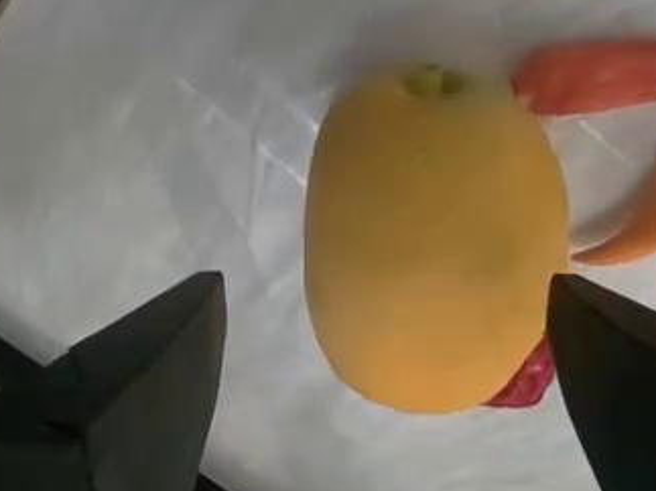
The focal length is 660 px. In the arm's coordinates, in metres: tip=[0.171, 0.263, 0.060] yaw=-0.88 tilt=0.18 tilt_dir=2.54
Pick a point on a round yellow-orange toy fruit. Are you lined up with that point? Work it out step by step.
Round yellow-orange toy fruit: at (435, 238)
Spot straight below the gripper: (400, 271)
Offset right in the picture ≈ 0.006 m
Offset up in the picture ≈ 0.006 m
Picture right, in the arm's axes = (cos(yaw), sin(yaw)) = (cos(-0.88), sin(-0.88)) = (0.637, -0.771)
Picture up, in the arm's axes = (-sin(yaw), cos(yaw)) = (0.771, 0.637)
Move = offset right · picture right + offset up · picture up = 0.006 · (0.637, -0.771) + 0.006 · (0.771, 0.637) = (0.008, -0.001) m
Goal = tip + move = (0.171, 0.263) + (0.008, -0.001) = (0.179, 0.262) m
Length of the move = √(0.008² + (-0.001)²) = 0.008 m
Lined up (within 0.02 m)? 0.008 < 0.02, so yes
